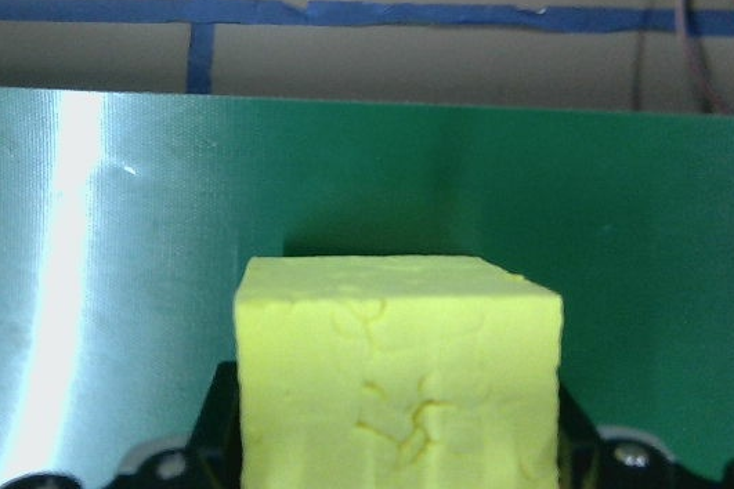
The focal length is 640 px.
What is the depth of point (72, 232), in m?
0.180
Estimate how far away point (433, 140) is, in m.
0.172
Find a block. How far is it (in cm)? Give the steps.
Pixel: (398, 372)
Endpoints: (239, 372), (556, 372)
Span in the image = 556 - 239 = 317 px
Physical span ≈ 6.1 cm
Depth = focal length × physical span / span in the image = 640 × 6.1 / 317 = 12.3 cm
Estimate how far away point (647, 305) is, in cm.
17.3
